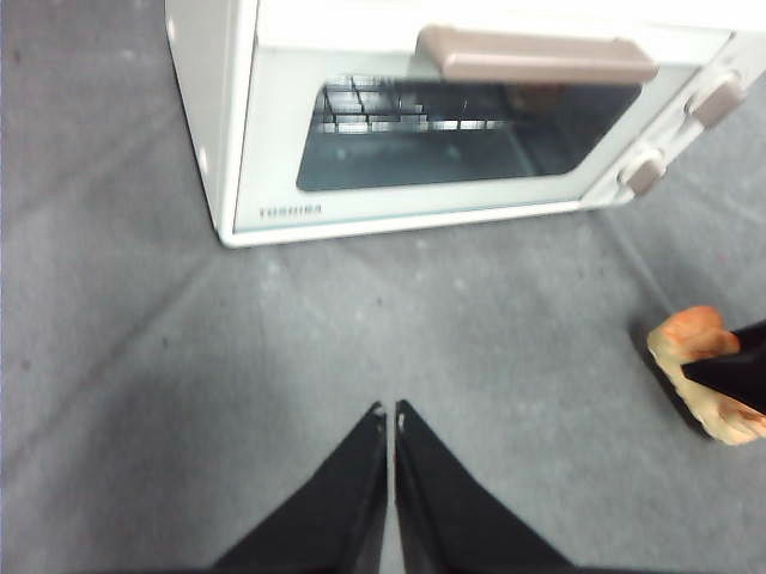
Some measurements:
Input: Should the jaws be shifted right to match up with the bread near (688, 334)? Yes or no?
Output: Yes
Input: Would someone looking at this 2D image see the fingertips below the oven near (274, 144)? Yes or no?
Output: Yes
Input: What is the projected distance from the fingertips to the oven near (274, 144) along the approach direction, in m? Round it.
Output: 0.18 m
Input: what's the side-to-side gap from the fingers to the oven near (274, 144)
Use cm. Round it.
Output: 6 cm left
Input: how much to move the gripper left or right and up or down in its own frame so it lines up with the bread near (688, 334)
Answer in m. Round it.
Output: 0.22 m right, 0.10 m down
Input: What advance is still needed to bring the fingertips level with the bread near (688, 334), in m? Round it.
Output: 0.25 m
